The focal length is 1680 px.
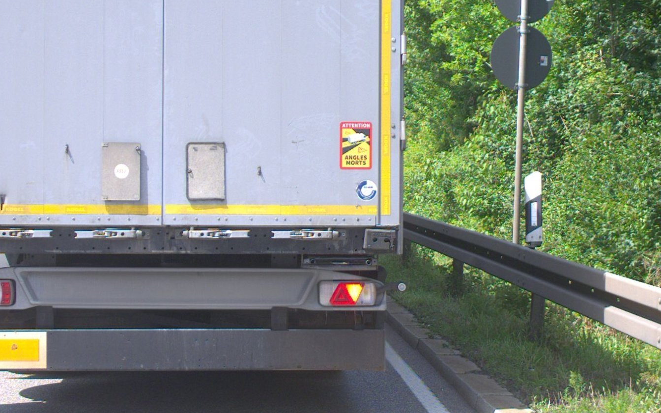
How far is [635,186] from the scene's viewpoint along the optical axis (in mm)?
16707

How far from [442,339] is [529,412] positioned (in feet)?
11.4

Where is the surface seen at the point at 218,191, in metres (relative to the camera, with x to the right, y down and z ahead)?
(-0.60, -0.08, 9.04)

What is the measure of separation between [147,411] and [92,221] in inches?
63.3

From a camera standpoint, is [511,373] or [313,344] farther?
[511,373]

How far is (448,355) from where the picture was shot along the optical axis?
12131mm

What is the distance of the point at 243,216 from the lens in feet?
28.9

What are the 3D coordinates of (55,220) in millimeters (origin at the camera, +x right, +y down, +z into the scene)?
(-1432, 71, 8723)

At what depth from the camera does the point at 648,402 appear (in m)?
9.31

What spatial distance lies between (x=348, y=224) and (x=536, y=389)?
1.93 metres

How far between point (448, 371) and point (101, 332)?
2.87m

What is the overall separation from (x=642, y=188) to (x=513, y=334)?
21.5 feet

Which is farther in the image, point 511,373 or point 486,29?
point 486,29

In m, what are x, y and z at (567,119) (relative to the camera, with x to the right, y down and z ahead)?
(3.24, -1.18, 23.10)

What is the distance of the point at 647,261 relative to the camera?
16260 millimetres

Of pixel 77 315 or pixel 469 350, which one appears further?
pixel 469 350

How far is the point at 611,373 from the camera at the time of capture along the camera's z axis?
11255 millimetres

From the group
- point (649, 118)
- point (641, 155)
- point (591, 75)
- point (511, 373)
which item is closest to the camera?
point (511, 373)

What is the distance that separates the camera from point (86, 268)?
1074 cm

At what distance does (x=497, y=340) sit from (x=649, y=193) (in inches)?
193

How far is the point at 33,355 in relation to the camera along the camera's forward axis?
29.0 ft

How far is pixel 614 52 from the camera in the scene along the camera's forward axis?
22164mm

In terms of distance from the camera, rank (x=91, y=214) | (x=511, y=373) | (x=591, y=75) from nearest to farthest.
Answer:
(x=91, y=214)
(x=511, y=373)
(x=591, y=75)
